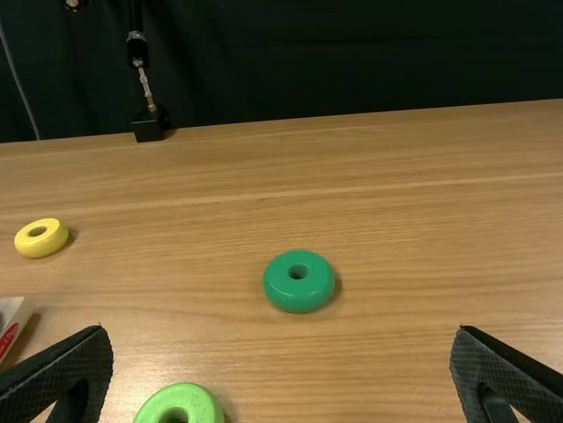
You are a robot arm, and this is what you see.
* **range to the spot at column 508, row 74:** 641 mm
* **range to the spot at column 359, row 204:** 389 mm
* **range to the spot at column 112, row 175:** 494 mm
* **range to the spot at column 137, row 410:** 224 mm
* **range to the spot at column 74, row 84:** 687 mm
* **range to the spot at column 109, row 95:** 693 mm
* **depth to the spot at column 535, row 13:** 589 mm
